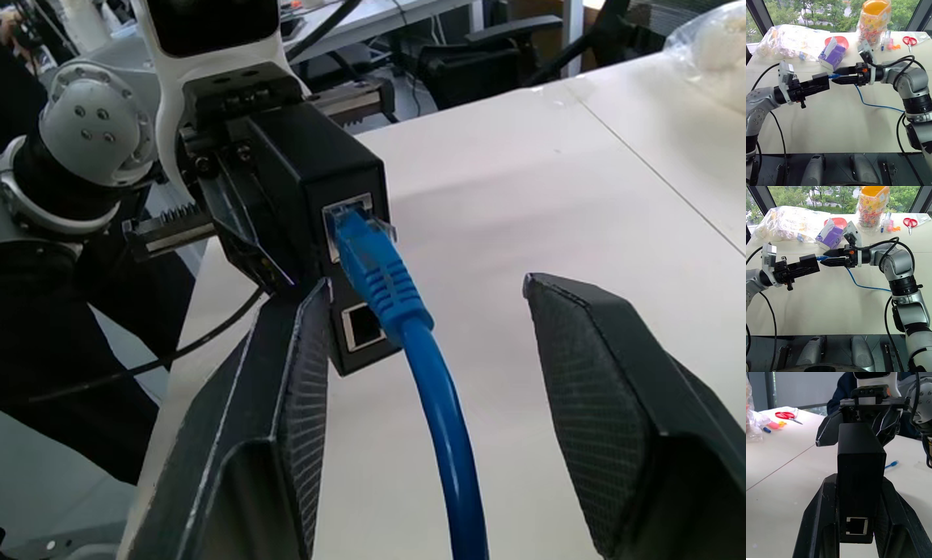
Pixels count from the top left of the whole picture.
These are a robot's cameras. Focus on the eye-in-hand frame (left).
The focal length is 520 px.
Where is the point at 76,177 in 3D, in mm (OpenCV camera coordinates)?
(-146, -50, 255)

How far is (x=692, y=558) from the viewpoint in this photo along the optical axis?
2.38 inches

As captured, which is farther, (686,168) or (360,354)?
(686,168)

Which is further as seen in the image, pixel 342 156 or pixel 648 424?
pixel 342 156

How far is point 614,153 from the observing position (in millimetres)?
444

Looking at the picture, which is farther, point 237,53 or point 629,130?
point 629,130

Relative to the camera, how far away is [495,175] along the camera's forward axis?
1.538 feet

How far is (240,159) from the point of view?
155 mm

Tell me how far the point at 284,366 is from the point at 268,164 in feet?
0.27

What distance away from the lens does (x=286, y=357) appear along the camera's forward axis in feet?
0.23

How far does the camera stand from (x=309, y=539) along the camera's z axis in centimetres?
7.4

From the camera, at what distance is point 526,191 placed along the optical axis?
1.433ft

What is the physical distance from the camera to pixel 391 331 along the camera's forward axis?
0.10m

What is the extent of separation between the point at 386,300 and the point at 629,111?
482 mm

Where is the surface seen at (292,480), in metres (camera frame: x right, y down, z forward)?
(-0.010, 0.025, 0.064)

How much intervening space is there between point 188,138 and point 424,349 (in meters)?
0.11

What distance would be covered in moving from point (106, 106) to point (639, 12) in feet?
3.34
